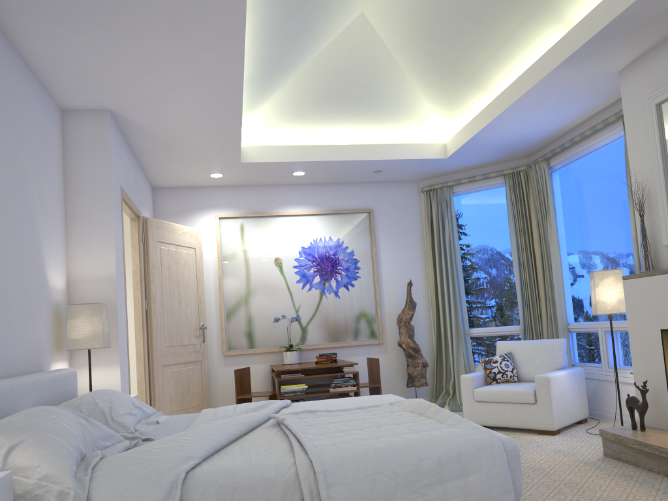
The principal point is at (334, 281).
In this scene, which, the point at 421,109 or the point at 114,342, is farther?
the point at 421,109

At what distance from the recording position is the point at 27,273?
3.00 m

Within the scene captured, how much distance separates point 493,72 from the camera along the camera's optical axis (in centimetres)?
449

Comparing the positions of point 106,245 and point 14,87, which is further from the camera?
point 106,245

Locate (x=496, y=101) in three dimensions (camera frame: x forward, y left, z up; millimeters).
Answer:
(4560, -1280, 1422)

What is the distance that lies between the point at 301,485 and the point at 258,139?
4.15 m

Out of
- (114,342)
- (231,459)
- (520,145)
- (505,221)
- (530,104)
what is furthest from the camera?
(505,221)

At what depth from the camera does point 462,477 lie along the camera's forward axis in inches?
74.9

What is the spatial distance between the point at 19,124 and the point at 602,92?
3.84 m

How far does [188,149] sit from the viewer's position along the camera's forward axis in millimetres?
4811

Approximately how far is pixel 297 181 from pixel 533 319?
2786mm

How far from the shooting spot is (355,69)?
16.3ft

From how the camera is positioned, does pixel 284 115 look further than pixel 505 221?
No

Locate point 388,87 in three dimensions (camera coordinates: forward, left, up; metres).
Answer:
(5.17, -0.49, 1.74)

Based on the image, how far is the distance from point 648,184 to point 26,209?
3.68m

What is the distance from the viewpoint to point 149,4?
8.90ft

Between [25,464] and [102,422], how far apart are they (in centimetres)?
93

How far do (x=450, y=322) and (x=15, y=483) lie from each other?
498cm

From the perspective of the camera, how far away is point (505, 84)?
14.9 feet

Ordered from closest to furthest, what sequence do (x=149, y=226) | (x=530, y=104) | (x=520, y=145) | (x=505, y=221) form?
(x=530, y=104) → (x=149, y=226) → (x=520, y=145) → (x=505, y=221)

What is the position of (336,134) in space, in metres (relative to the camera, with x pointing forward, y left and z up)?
(5.51, -0.03, 1.41)

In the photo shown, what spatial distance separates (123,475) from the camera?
5.82 feet

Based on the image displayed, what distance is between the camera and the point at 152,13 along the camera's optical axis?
9.14ft
